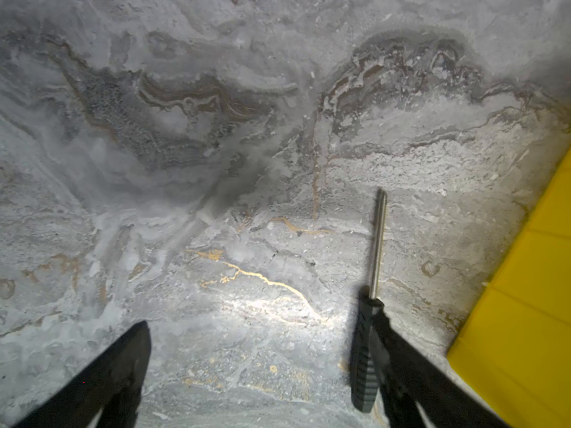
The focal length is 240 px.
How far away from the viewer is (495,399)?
0.538 feet

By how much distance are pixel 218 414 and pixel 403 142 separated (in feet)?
0.760

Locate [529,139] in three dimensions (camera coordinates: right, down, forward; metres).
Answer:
(0.175, -0.051, 0.188)

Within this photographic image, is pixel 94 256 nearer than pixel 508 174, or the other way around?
pixel 94 256

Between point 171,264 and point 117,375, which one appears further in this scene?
point 171,264

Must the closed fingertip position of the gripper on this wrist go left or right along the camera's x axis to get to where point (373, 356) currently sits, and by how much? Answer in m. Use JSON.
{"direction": "right", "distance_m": 0.043}

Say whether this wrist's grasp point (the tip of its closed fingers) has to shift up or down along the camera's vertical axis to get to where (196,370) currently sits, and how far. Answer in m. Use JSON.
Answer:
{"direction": "down", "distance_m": 0.060}

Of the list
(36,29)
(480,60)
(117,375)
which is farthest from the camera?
(480,60)

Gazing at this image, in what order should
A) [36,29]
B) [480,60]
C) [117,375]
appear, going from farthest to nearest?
1. [480,60]
2. [36,29]
3. [117,375]

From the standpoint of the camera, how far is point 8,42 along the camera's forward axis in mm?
134

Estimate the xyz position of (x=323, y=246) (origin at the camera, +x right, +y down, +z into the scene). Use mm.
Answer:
(26, 22, 177)

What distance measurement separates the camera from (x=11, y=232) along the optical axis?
14.3cm

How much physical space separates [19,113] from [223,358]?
208 mm

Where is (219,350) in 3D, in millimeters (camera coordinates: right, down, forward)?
(-50, 94, 175)

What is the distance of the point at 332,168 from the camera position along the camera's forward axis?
0.172 meters

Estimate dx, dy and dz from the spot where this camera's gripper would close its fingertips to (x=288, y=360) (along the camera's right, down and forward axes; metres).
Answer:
(0.010, 0.055, 0.087)

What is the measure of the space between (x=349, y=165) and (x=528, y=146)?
0.432 feet

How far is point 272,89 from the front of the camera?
0.163 metres

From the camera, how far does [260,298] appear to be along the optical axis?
17.5cm

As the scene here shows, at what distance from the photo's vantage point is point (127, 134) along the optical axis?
151mm

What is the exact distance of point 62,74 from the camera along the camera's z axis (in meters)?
0.141

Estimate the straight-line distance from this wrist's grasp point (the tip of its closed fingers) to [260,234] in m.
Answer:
0.082

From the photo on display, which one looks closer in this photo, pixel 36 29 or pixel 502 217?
pixel 36 29

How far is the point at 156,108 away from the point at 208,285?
0.120 m

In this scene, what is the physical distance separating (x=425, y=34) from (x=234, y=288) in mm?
213

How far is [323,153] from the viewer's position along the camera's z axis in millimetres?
171
